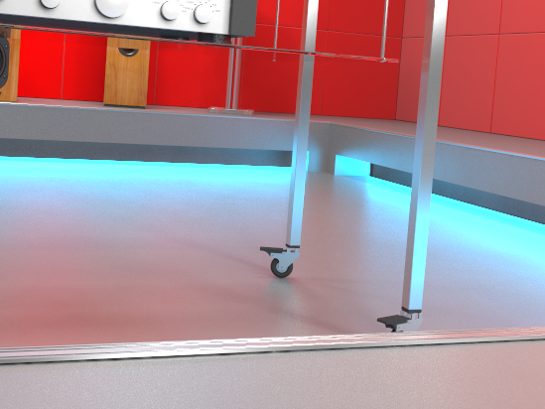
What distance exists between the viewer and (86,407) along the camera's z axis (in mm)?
480

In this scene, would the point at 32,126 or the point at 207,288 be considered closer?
the point at 207,288

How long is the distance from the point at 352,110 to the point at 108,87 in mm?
1637

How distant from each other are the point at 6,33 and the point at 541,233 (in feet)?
6.62

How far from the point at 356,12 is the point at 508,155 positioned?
2.40 metres

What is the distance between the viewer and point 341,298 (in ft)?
5.96

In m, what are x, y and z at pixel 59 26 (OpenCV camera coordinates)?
(-0.36, -0.30, 1.47)

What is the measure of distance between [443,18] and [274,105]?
368 centimetres

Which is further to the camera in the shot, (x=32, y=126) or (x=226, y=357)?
(x=32, y=126)

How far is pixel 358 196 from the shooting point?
3.52 metres

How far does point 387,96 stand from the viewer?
5.31 meters

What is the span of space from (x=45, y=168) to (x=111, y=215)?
1174 millimetres

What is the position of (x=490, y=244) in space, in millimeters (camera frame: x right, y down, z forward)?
(642, 117, 2599)

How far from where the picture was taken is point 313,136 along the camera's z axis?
4.31 metres

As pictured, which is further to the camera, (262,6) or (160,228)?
(262,6)

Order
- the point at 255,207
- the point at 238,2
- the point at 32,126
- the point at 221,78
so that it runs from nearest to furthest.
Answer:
the point at 238,2, the point at 255,207, the point at 32,126, the point at 221,78

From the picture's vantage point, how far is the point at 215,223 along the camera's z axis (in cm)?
261

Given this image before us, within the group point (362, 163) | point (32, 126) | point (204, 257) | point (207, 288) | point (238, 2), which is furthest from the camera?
point (362, 163)

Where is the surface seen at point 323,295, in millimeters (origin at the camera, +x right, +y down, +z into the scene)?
(104, 186, 1831)

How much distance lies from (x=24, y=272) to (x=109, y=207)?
3.05 feet

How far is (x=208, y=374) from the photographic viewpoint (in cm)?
55

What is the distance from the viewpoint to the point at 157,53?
4767 millimetres

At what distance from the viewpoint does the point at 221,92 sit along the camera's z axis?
4932mm
